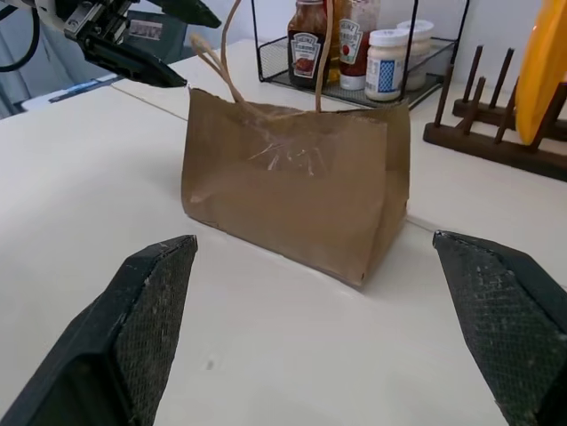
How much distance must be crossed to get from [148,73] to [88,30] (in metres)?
0.050

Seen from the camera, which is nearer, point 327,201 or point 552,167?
point 327,201

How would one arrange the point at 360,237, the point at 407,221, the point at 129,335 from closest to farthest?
the point at 129,335 < the point at 360,237 < the point at 407,221

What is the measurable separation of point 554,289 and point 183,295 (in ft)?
0.271

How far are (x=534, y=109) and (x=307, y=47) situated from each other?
0.355 meters

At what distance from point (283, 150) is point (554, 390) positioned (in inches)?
9.72

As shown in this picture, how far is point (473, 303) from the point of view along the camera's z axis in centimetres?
8.3

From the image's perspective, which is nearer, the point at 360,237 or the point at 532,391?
the point at 532,391

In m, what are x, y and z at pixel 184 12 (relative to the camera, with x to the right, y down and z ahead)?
(-0.082, -0.166, 0.285)

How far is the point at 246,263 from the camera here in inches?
12.41

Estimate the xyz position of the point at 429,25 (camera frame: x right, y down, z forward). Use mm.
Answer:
(225, -288, 535)

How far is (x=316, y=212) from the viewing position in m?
0.279

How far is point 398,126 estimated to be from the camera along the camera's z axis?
25.9 centimetres

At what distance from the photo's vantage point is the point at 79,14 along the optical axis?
258 millimetres

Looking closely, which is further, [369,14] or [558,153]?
[369,14]

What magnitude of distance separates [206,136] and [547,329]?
0.298 m

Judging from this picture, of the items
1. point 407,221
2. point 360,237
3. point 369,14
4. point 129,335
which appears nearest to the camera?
point 129,335

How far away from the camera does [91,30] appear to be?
261 mm

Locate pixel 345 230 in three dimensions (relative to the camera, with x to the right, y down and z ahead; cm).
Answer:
(4.7, 1.4, 26.8)

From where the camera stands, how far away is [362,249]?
0.861 ft

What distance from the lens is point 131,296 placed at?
6.5 cm

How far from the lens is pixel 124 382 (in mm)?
60

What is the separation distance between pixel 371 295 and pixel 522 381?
216 millimetres
